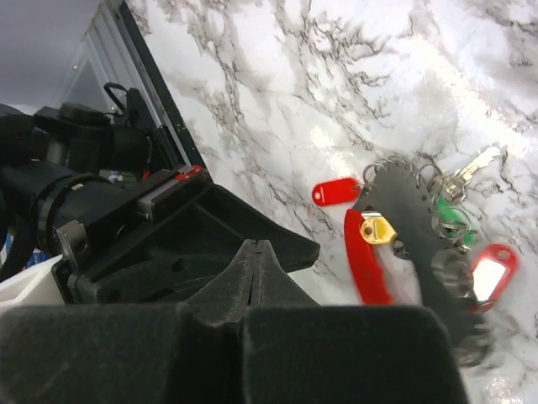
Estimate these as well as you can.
Relative to the camera, the small metal key @ (456,183) sits at a depth of 25 cm.
The estimated width of the red-tagged key @ (345,189) is 2 cm.
